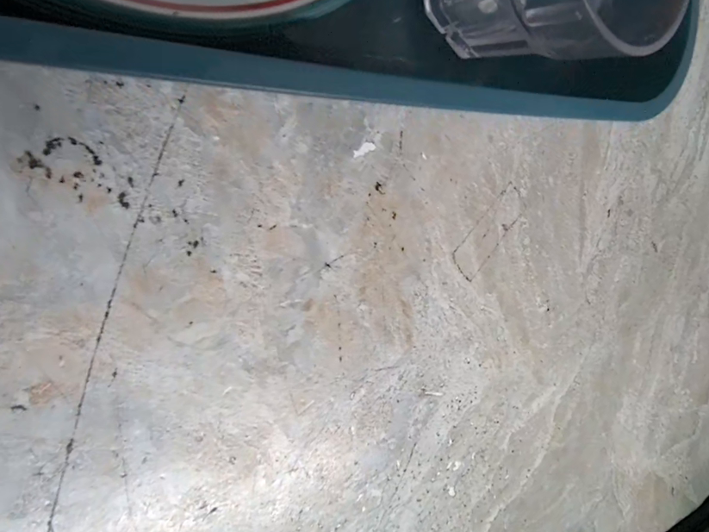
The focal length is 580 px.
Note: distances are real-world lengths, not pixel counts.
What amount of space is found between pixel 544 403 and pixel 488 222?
11.3cm

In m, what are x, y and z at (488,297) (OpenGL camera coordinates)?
(0.073, -0.016, -0.300)

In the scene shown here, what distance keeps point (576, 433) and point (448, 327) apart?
0.13m

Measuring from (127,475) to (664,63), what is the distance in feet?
0.91

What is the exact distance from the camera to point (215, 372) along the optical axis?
0.23 m

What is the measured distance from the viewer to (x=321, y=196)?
247 millimetres

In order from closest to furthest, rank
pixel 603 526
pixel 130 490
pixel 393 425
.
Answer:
pixel 130 490 → pixel 393 425 → pixel 603 526

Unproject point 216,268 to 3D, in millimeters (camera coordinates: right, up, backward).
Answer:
(-48, -1, -229)

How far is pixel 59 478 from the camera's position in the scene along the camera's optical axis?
0.689ft

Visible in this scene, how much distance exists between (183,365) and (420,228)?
0.12 metres

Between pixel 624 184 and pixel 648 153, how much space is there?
33mm

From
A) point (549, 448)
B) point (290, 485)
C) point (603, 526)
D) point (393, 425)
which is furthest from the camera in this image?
point (603, 526)

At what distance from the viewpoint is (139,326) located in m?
0.22

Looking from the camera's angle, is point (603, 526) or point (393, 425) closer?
point (393, 425)

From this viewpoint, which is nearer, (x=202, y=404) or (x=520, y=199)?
(x=202, y=404)

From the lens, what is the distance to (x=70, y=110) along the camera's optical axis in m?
0.20

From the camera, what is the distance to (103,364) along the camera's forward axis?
21.3 cm

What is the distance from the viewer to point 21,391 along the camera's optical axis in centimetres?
20.3

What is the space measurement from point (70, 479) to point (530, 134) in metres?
0.25

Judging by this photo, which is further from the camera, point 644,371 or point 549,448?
point 644,371

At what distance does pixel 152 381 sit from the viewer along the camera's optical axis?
8.72 inches

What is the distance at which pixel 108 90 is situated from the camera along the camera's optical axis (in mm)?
207

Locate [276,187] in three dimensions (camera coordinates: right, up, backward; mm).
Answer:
(-28, 28, -237)
